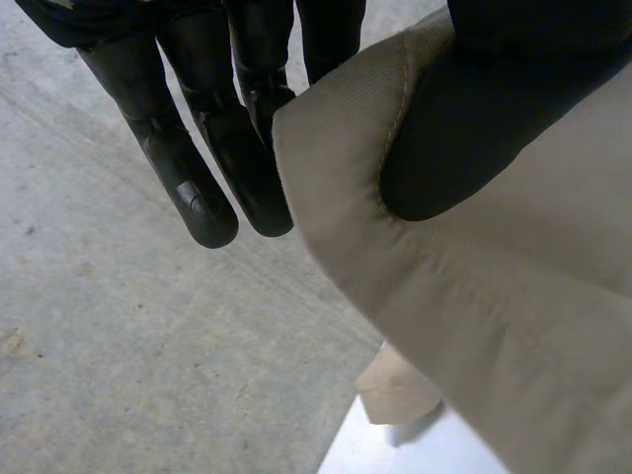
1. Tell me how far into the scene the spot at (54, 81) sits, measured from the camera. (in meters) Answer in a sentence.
The estimated depth of the spot at (54, 81) from the camera is 0.561 m.
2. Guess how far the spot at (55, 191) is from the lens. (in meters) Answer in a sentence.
The z-distance from the camera to the spot at (55, 191) is 0.522 m.
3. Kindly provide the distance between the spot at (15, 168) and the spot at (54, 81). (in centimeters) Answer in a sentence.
The actual distance between the spot at (15, 168) and the spot at (54, 81) is close to 14.4 cm.
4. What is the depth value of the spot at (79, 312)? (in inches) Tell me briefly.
The depth of the spot at (79, 312) is 19.3 in.
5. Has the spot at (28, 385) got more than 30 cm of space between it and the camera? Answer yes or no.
yes
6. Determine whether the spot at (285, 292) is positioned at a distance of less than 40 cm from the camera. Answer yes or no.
no
